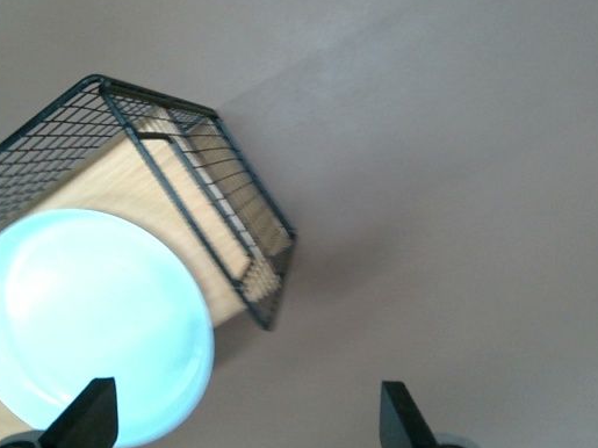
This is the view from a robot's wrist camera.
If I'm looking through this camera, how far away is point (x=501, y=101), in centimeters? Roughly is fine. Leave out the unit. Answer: 44
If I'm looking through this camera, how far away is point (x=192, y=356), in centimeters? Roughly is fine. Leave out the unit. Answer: 33
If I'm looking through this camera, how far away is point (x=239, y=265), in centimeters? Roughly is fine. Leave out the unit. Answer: 33
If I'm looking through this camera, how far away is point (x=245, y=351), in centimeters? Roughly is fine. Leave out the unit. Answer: 50
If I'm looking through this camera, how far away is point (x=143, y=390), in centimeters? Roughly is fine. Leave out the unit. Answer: 34
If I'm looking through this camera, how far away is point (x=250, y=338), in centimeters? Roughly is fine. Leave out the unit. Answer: 50
